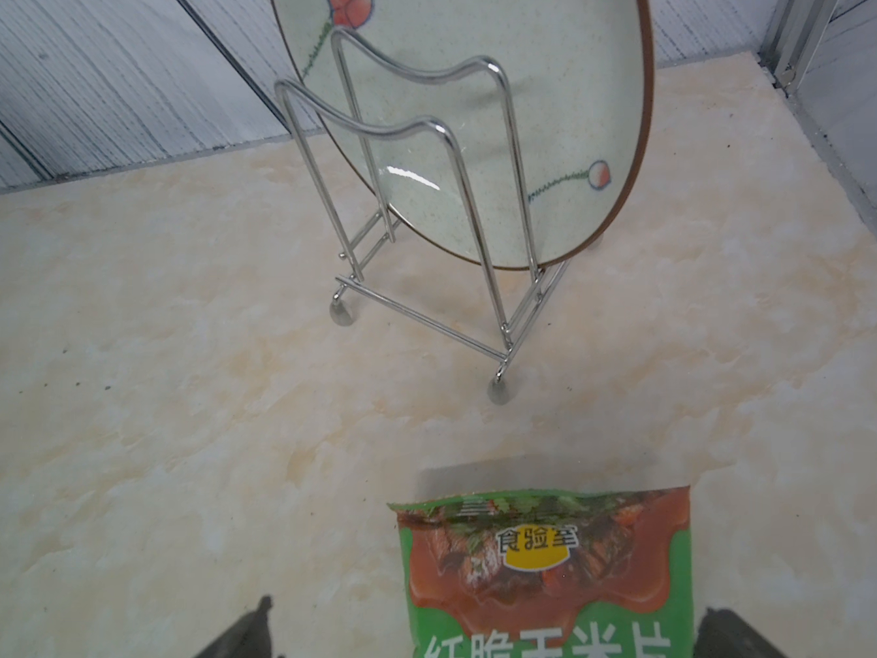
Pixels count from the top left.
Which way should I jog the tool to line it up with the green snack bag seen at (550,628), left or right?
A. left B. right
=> B. right
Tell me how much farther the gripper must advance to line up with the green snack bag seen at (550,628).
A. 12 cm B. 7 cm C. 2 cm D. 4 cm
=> D. 4 cm
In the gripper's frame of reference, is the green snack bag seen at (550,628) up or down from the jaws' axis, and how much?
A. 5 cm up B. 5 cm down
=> B. 5 cm down
